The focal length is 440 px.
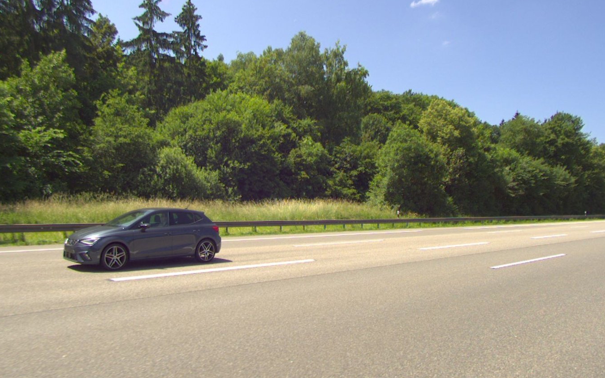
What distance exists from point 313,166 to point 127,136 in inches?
861

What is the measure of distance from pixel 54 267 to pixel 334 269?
6.71 meters

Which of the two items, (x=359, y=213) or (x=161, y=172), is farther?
(x=359, y=213)

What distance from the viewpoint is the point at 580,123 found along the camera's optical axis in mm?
84914

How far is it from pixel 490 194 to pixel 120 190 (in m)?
42.4

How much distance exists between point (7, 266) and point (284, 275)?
6753 millimetres

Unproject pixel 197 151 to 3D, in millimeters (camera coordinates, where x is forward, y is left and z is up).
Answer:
(40407, 9706, 3334)

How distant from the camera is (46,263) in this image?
35.3ft

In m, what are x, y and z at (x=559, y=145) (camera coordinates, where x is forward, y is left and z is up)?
(80.19, -42.85, 6.89)

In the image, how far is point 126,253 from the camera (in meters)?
10.1

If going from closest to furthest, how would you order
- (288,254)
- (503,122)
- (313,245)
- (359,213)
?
(288,254)
(313,245)
(359,213)
(503,122)

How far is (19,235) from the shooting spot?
16251 millimetres

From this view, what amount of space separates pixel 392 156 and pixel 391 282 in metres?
36.5

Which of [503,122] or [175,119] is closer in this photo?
[175,119]

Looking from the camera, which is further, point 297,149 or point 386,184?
point 297,149

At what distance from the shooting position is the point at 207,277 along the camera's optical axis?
30.0 ft

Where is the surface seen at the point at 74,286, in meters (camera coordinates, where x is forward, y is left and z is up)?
(7.74, 4.19, -1.72)

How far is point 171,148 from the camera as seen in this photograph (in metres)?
34.8

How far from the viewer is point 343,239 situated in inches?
820

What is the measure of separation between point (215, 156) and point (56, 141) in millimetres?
14311

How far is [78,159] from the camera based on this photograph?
32.7 meters

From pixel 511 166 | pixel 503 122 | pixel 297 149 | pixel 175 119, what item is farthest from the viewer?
pixel 503 122

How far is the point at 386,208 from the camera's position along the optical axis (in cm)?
4391
